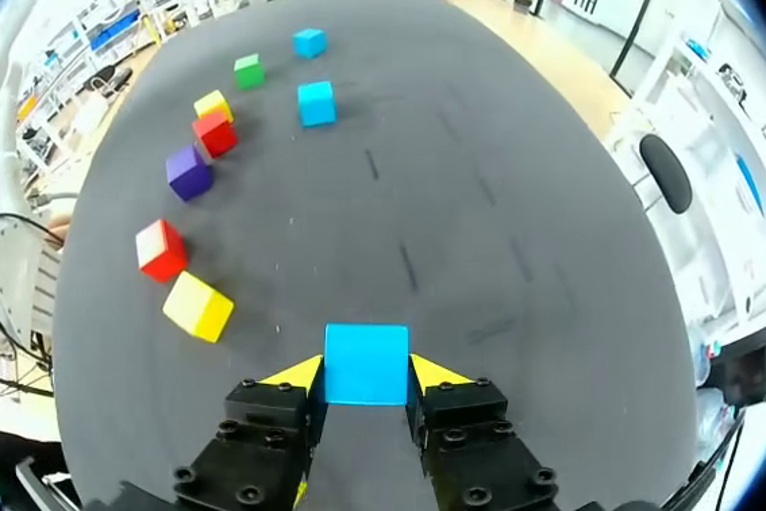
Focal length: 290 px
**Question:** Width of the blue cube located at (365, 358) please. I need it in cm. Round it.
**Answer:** 3 cm

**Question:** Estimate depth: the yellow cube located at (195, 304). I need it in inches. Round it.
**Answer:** 6 in

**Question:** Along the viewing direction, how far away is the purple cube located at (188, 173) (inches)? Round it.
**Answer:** 7 in

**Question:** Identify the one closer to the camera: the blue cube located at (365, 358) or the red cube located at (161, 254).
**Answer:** The blue cube

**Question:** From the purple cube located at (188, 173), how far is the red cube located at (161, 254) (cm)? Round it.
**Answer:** 7 cm

